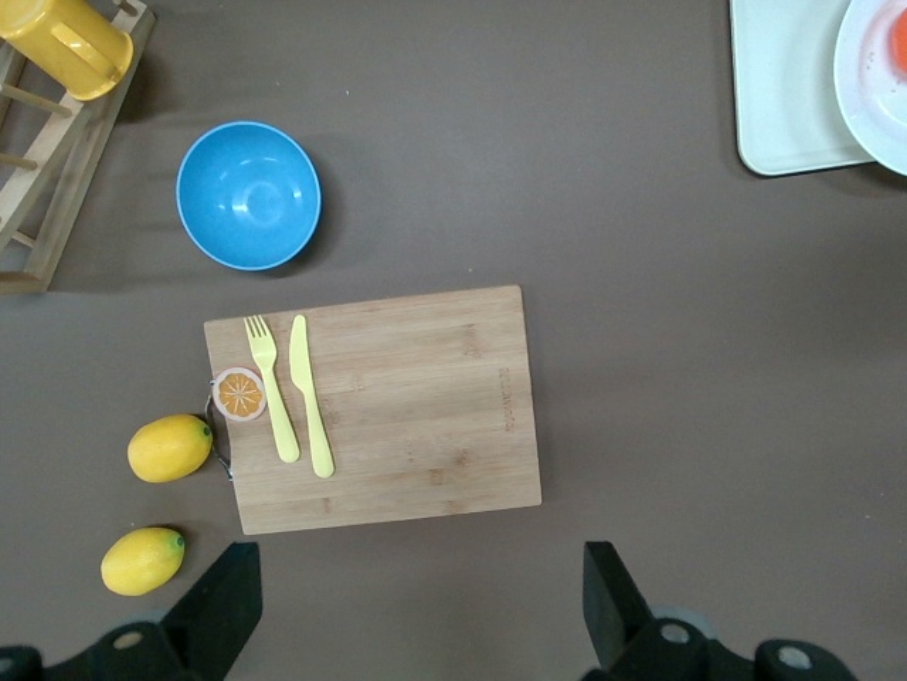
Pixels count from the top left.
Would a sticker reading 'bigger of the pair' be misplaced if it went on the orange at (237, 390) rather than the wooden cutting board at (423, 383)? Yes.
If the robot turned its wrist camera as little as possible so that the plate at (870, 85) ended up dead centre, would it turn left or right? Right.
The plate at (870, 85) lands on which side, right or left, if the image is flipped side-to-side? Left.
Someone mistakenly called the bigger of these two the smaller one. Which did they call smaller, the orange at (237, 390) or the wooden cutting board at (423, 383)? The wooden cutting board.
